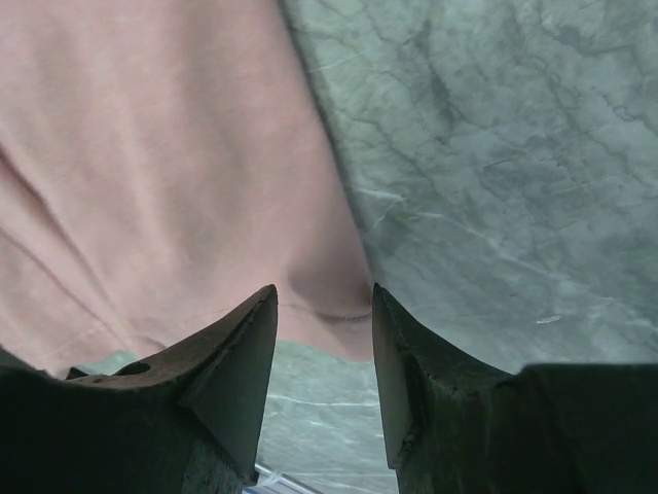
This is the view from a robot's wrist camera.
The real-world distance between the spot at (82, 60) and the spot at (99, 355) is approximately 17.1 cm.
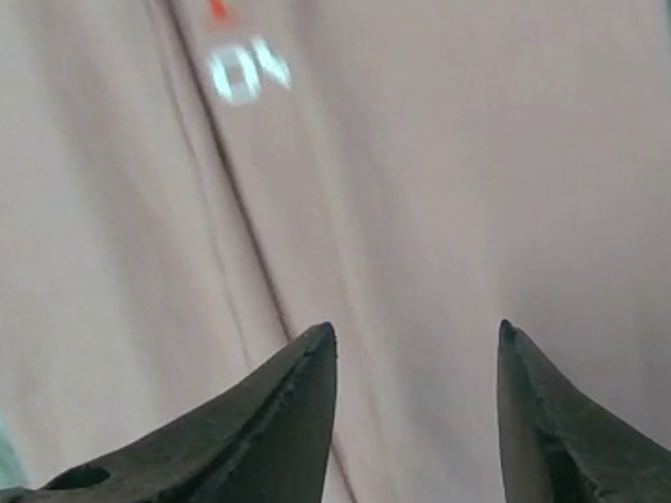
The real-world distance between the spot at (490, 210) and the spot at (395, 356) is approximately 5.5 cm.
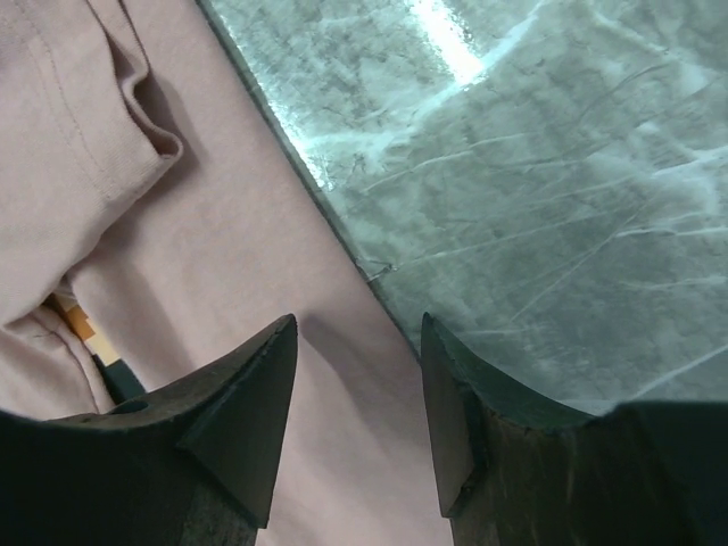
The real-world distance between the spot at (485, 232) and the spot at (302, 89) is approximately 7.1 cm.
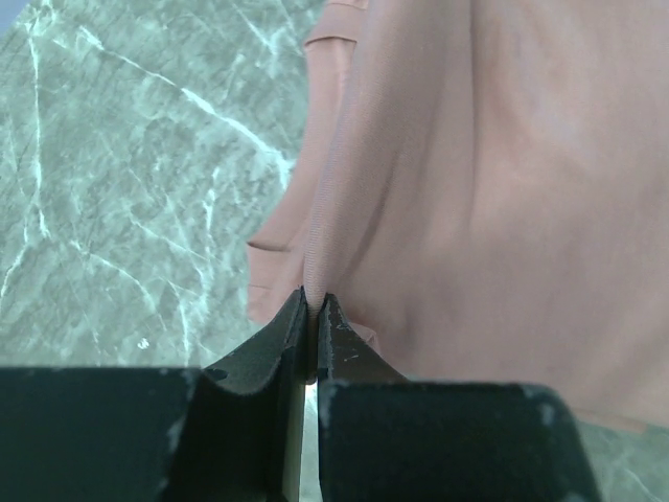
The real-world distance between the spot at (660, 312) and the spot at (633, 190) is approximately 5.9 cm.
